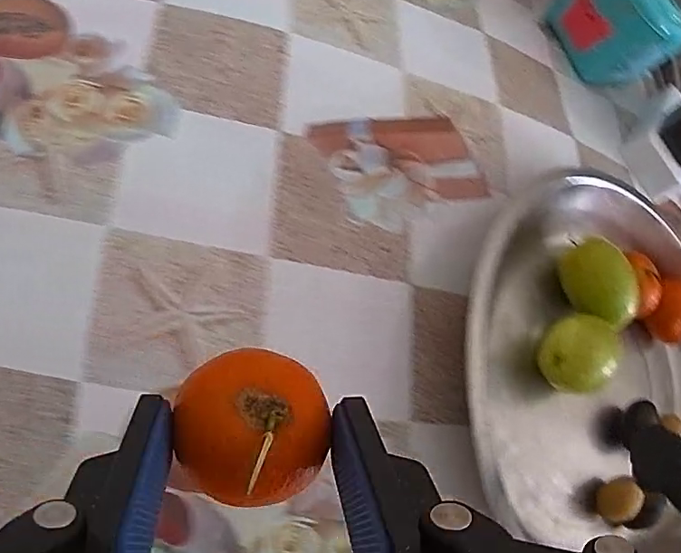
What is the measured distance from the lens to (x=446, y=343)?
0.812 ft

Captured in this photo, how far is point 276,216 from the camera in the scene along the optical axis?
0.231m

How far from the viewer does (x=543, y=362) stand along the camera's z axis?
25.0 centimetres

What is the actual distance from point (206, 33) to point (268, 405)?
20.3 cm

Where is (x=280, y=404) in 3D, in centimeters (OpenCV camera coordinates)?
(-1.2, 2.6, 11.2)

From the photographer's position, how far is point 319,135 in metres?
0.253

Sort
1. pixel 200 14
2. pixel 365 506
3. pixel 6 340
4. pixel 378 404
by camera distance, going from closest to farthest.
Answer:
pixel 365 506 < pixel 6 340 < pixel 378 404 < pixel 200 14

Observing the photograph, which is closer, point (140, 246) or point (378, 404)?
point (140, 246)

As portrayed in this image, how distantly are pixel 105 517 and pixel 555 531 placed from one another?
9.41 inches

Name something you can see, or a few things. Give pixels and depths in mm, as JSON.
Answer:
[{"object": "orange tangerine", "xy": [252, 424], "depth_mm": 108}, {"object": "steel plate", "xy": [508, 442], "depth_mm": 245}, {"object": "teal box", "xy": [617, 16], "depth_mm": 324}]

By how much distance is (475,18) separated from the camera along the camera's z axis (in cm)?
33.9

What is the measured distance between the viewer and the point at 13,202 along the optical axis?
0.186 m

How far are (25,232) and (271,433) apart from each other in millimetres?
139

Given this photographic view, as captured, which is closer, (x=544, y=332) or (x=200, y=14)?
(x=200, y=14)

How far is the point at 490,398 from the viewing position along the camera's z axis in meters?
0.247

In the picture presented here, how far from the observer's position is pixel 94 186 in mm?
202

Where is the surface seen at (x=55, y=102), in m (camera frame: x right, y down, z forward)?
(-0.118, -0.074, 0.205)

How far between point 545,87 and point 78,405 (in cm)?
33.7
